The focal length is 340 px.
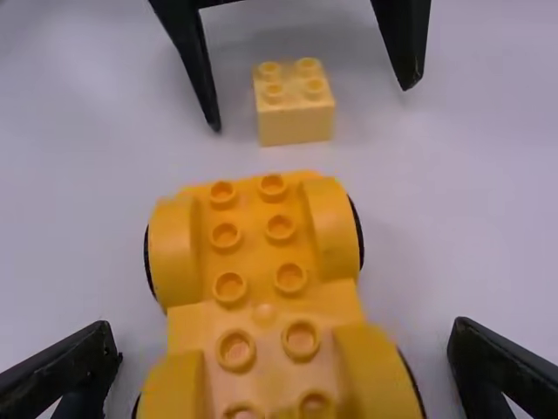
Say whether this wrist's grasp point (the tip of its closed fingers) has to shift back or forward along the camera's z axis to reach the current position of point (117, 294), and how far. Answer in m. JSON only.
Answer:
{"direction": "forward", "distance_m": 0.021}

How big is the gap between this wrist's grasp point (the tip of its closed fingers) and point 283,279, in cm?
1.7

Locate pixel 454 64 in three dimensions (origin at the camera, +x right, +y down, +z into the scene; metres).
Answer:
(0.096, -0.082, 0.186)

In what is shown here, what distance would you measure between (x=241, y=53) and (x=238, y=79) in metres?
0.026

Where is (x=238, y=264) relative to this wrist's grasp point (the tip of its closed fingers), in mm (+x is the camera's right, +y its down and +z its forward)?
(-12, -21, 1)

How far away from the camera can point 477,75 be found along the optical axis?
180 mm

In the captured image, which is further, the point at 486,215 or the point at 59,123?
the point at 59,123

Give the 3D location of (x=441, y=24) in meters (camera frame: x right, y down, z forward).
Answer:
(0.101, -0.119, 0.212)

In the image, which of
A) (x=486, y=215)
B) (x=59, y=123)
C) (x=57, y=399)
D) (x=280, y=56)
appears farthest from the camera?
(x=280, y=56)

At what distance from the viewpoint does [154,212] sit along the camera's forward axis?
0.317 ft

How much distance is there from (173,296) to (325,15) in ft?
0.692

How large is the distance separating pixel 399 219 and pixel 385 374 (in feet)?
0.230

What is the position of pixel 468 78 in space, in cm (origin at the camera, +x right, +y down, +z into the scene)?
(9.9, -7.1, 17.8)

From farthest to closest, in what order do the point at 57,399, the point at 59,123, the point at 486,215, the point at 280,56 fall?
the point at 280,56 > the point at 59,123 > the point at 486,215 > the point at 57,399

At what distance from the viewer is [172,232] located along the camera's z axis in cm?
9.1

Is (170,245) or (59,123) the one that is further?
(59,123)

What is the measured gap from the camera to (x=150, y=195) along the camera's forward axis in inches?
5.52

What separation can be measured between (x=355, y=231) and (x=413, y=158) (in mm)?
71

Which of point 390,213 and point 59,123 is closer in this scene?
point 390,213

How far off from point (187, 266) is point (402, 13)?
137 millimetres

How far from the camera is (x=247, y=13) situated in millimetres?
229

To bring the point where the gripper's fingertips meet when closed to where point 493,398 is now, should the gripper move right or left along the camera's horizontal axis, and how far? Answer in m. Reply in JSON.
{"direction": "right", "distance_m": 0.050}

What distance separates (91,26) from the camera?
0.228m

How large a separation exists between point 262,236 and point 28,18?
0.262 metres

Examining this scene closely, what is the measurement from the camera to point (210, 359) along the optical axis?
8.1 cm

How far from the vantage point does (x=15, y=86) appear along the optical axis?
0.624ft

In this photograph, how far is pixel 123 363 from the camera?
10.3cm
